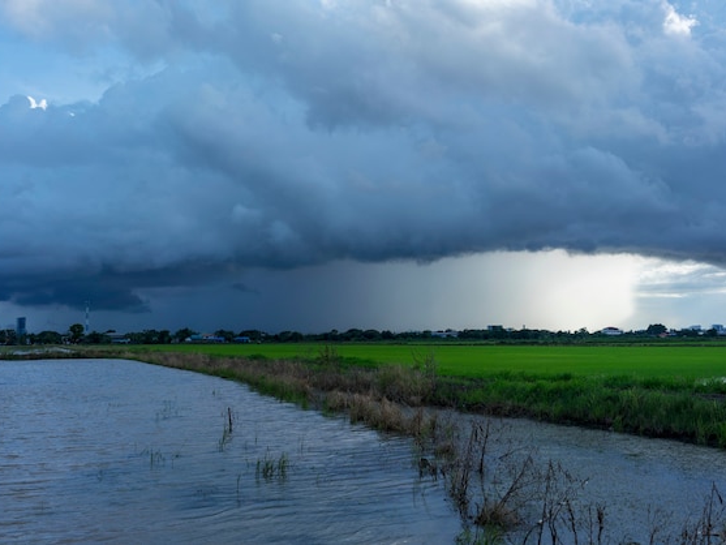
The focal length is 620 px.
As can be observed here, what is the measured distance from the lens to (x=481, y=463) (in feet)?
48.4

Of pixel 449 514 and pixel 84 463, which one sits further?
pixel 84 463

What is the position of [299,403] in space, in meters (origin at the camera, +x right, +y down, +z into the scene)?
(-3.32, 6.84, 32.26)

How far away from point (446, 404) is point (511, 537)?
18491 mm

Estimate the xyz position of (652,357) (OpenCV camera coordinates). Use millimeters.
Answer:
(28129, 8337, 59859)

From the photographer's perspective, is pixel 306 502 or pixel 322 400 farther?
pixel 322 400

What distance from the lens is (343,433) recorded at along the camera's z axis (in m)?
22.0

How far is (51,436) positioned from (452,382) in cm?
1897

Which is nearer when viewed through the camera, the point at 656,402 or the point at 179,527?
the point at 179,527

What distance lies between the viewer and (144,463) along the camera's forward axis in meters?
17.5

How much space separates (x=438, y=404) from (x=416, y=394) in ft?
4.15

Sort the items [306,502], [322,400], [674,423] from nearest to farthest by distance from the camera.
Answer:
[306,502], [674,423], [322,400]

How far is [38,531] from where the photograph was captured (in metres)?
11.6

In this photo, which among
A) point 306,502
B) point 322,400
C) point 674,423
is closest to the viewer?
point 306,502

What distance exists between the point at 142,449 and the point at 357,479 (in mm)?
8243

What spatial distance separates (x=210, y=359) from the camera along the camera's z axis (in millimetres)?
74900

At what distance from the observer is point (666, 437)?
2044 centimetres

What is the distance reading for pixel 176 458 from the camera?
59.6 feet

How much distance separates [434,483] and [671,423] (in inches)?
411

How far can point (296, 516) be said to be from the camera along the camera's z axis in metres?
12.1

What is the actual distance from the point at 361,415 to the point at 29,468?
12.0m

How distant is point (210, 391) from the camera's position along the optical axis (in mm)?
40426

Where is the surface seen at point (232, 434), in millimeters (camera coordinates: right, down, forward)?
(-4636, 5788, 22083)
